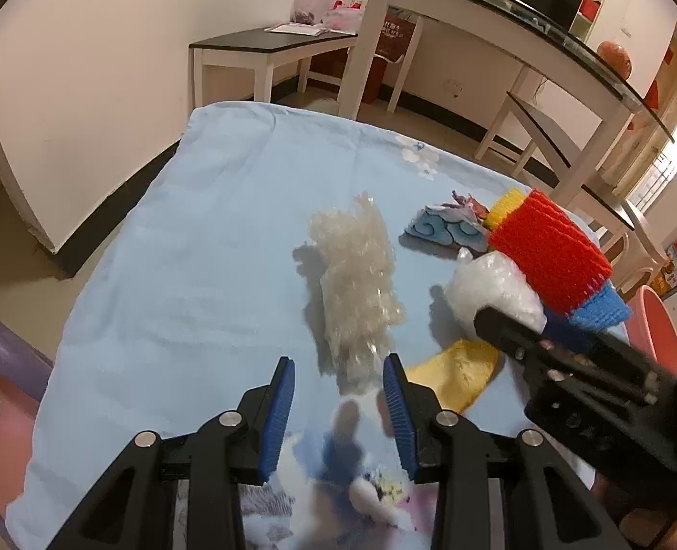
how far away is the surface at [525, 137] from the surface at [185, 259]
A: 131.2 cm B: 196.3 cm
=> B: 196.3 cm
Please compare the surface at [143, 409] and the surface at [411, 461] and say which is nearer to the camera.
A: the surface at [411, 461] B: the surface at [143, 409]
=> A: the surface at [411, 461]
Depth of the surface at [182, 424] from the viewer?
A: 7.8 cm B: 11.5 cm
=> B: 11.5 cm
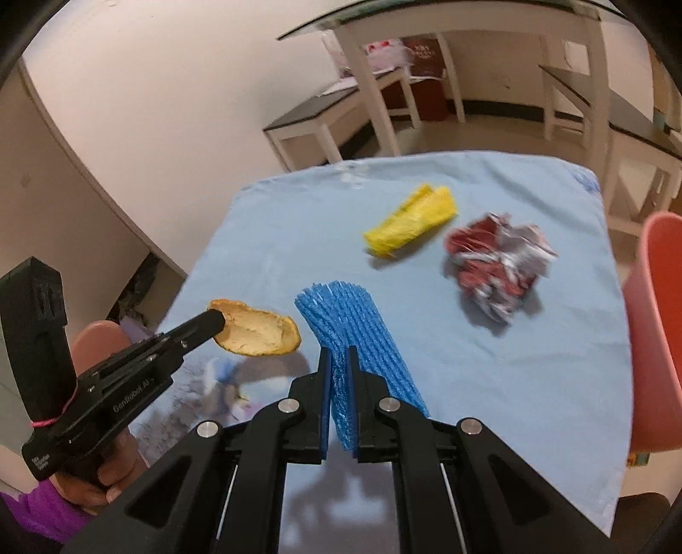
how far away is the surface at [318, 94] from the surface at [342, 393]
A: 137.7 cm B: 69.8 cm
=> A: 137.7 cm
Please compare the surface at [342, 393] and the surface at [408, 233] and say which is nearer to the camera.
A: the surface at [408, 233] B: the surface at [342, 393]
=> B: the surface at [342, 393]
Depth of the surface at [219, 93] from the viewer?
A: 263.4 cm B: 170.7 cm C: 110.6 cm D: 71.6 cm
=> D: 71.6 cm
